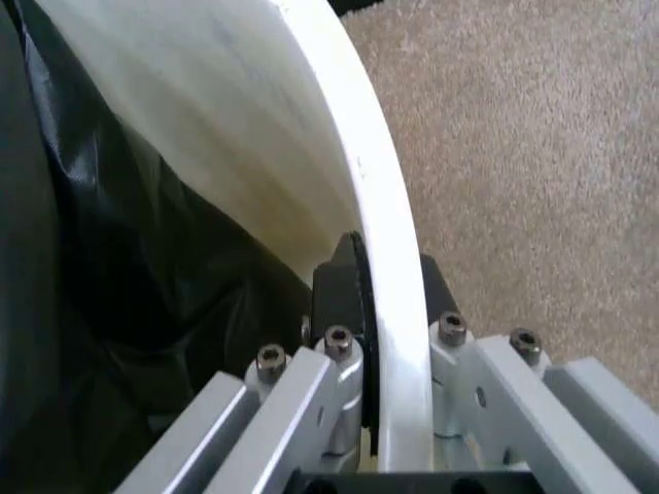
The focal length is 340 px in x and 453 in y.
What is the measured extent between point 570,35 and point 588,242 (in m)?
0.172

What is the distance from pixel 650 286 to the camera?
12.06 inches

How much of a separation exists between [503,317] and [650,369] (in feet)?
0.402

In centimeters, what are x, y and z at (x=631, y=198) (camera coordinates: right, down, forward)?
(29.8, -3.8, 32.1)

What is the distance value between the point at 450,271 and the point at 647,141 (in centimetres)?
20.9

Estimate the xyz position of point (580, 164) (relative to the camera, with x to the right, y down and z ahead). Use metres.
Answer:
(0.260, -0.065, 0.338)

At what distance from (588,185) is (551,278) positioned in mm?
81

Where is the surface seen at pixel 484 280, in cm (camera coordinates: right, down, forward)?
(16.4, 2.4, 34.4)

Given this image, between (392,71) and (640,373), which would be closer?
(640,373)

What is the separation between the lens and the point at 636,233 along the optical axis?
316 mm

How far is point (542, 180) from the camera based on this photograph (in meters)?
0.345

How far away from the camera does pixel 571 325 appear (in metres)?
0.318

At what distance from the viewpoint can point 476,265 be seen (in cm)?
34.9

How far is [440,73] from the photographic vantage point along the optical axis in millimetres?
392

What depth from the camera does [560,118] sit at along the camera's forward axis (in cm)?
34.9

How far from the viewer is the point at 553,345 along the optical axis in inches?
12.56

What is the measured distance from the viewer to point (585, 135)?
0.340 m

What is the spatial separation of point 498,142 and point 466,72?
74 millimetres

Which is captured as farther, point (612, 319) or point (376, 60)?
point (376, 60)

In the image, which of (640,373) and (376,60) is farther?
(376,60)

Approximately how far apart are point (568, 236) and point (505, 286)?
0.072 meters
